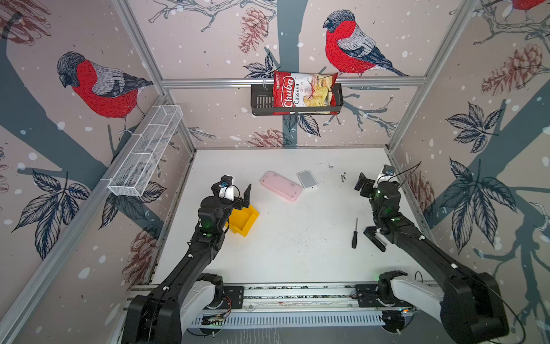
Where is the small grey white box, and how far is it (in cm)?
(307, 180), 106.2 cm
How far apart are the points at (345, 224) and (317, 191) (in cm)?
21.0
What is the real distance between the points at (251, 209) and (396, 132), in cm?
91.9
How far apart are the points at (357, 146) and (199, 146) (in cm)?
96.3
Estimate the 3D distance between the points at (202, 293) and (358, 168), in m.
0.91
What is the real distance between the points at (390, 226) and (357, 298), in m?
0.33
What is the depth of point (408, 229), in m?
0.58
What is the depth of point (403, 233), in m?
0.57
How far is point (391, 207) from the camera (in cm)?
63.4
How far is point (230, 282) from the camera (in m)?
0.78
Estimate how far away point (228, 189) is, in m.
0.68
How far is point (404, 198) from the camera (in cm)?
102.2
